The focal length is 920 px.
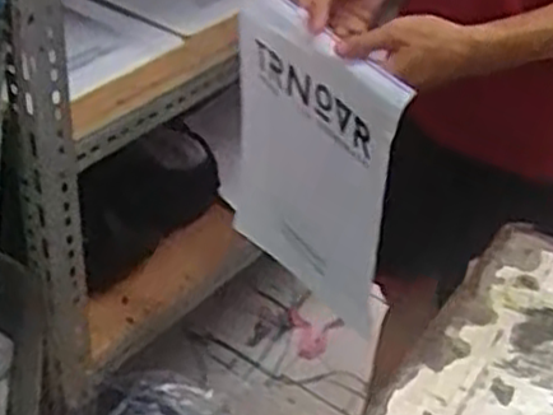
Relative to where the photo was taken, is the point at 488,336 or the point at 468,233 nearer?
the point at 488,336

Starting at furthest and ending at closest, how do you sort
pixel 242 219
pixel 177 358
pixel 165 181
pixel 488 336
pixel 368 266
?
pixel 177 358, pixel 165 181, pixel 242 219, pixel 368 266, pixel 488 336

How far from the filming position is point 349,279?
989 mm

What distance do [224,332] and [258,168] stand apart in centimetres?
81.3

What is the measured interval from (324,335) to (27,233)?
0.802m

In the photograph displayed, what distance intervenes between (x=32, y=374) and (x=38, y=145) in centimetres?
36.4

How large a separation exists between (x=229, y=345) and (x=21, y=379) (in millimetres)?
600

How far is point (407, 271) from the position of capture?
3.719 ft

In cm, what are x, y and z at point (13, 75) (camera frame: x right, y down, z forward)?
(-27.7, -13.9, 97.0)

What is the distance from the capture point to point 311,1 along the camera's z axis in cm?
88.2

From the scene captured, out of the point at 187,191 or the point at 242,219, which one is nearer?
the point at 242,219

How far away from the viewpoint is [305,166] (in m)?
0.953

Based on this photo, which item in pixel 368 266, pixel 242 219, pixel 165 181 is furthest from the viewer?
pixel 165 181

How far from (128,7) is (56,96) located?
30.1 cm

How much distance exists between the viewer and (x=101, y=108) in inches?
41.98

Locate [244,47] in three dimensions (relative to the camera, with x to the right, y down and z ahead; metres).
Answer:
(-0.034, -0.167, 0.949)

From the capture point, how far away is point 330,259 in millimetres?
998

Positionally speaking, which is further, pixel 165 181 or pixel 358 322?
pixel 165 181

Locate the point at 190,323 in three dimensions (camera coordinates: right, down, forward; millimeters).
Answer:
(-166, 225, 1802)

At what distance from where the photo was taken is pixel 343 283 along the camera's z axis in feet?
3.289

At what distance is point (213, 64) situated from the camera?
1160 mm

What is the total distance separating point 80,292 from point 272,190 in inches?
11.72

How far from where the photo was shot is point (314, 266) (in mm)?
1025
